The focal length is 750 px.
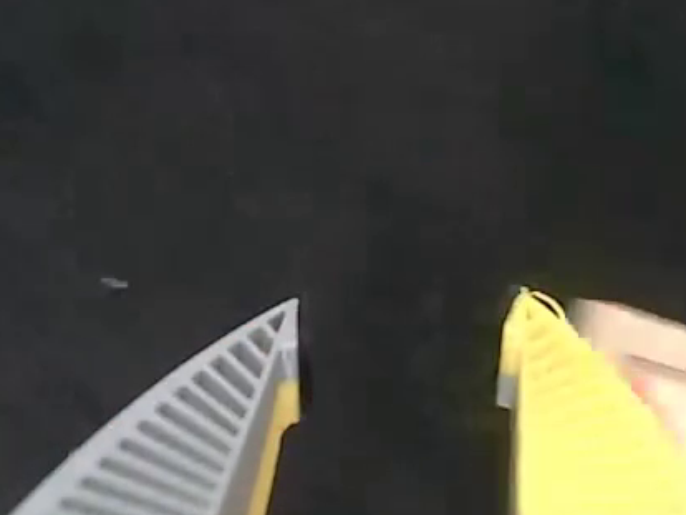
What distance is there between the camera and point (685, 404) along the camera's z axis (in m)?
0.19

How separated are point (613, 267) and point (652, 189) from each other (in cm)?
2.3

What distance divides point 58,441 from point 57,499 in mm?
89

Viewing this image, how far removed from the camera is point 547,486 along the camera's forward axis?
0.09 m

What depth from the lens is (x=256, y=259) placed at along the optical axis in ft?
0.58

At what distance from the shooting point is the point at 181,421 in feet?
0.33

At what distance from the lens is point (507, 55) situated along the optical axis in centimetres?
18.6

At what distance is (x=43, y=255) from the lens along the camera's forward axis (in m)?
0.17

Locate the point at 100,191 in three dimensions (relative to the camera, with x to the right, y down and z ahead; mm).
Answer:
(-55, -15, 171)

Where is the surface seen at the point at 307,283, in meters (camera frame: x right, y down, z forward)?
(-0.008, 0.006, 0.178)

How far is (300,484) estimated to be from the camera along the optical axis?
0.581 ft

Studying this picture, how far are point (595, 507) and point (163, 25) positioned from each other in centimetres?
13.9

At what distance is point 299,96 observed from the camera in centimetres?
17.8

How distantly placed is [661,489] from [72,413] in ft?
0.41

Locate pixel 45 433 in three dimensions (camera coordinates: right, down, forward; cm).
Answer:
(-6.5, 3.8, 16.8)

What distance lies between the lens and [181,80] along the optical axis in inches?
6.84

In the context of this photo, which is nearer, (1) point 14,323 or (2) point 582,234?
(1) point 14,323

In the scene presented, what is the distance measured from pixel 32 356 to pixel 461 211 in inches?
4.09

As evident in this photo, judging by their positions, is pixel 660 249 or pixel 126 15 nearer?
pixel 126 15

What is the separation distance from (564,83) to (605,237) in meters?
0.04
